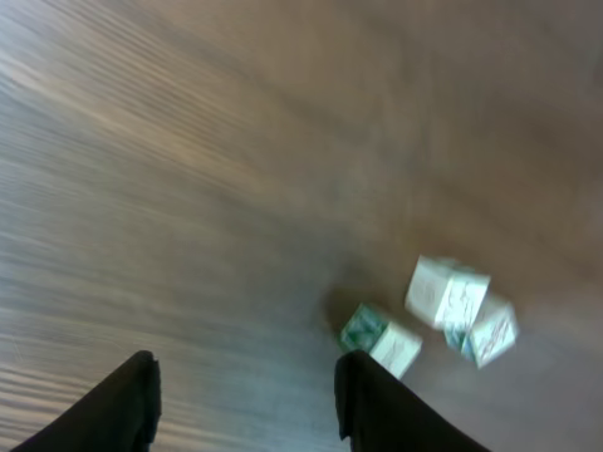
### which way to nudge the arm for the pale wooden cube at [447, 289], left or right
right

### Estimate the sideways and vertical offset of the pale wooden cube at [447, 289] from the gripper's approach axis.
right 109 mm; down 60 mm

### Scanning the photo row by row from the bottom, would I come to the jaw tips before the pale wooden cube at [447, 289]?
yes

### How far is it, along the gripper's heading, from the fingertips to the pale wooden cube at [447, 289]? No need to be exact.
120 mm

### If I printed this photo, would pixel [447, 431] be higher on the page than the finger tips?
no

